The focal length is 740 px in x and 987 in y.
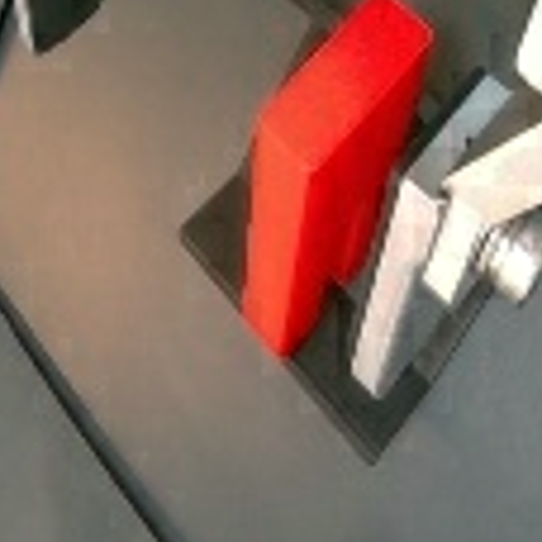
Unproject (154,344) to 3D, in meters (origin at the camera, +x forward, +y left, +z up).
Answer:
(0.405, 0.065, -0.031)

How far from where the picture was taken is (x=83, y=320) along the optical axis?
425 millimetres

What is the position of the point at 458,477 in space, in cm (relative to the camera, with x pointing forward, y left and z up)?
(34.2, -8.3, -7.0)

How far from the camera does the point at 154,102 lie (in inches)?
15.63

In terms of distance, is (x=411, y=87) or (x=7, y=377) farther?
(x=7, y=377)

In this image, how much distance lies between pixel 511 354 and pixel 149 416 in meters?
0.189

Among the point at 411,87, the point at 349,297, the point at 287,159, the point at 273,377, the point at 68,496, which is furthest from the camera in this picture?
the point at 68,496

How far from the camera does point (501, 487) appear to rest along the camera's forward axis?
335 millimetres

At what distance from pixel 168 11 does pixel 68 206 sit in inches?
4.08

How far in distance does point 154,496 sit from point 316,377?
0.431 ft

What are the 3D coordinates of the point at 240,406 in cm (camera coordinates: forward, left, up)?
(38.5, 1.7, -5.3)

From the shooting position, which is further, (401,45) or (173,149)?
(173,149)

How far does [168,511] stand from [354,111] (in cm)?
23.0

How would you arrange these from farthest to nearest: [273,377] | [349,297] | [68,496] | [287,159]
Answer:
[68,496]
[273,377]
[349,297]
[287,159]

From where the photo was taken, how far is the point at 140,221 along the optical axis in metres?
0.405

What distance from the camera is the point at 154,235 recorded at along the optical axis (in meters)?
0.402

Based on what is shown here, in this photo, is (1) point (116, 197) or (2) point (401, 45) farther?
(1) point (116, 197)

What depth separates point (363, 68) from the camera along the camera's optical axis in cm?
25.0

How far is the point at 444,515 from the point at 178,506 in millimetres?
143

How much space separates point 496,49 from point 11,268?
0.289 m

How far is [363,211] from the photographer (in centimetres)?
30.1

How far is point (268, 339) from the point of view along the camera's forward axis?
31.5 cm

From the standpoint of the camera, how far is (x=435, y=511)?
347 mm
